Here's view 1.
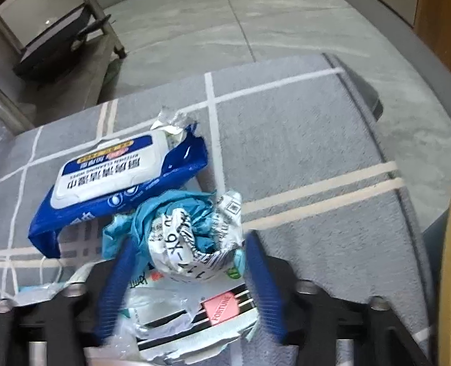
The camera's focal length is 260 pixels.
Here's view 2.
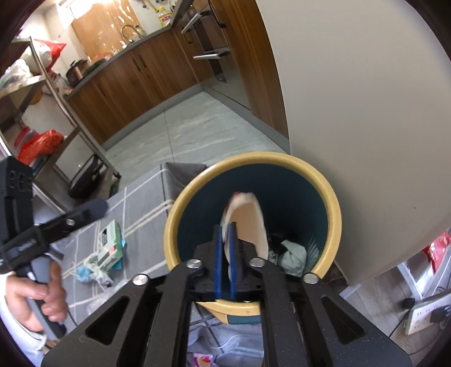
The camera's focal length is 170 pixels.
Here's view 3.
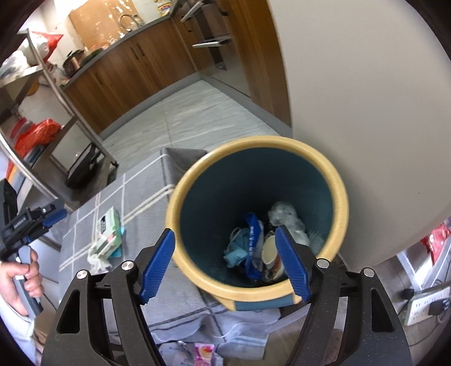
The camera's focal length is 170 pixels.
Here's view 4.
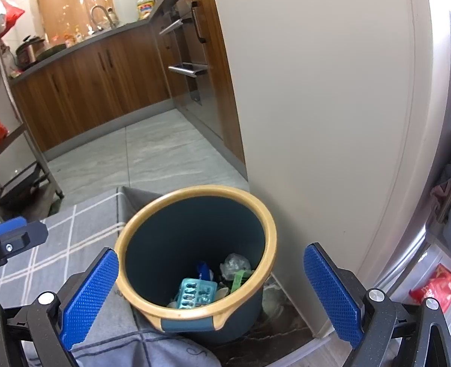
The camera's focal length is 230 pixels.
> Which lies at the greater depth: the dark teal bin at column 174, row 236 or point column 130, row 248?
The dark teal bin at column 174, row 236
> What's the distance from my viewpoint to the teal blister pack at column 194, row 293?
Roughly 15.8 inches
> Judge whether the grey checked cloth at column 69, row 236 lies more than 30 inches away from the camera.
No
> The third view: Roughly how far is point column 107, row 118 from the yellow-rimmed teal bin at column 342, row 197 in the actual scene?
Roughly 74.1 inches
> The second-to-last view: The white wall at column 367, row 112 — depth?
Roughly 5.2 inches
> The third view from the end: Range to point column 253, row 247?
Roughly 3.7 inches
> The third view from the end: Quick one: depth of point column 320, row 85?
Roughly 6.3 inches
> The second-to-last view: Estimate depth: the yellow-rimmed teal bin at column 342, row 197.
Roughly 7.2 inches
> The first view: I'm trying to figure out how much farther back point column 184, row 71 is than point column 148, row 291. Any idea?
Roughly 20.2 inches
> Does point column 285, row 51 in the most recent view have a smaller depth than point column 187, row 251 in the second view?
Yes
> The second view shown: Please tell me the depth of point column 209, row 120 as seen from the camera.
Roughly 40.8 inches
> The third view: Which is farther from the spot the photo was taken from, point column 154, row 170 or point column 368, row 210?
Point column 154, row 170
